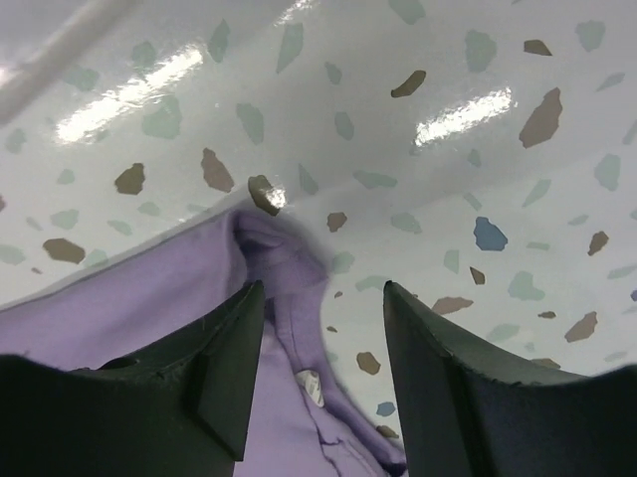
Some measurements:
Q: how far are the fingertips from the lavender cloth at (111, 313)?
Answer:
About 0.131 metres.
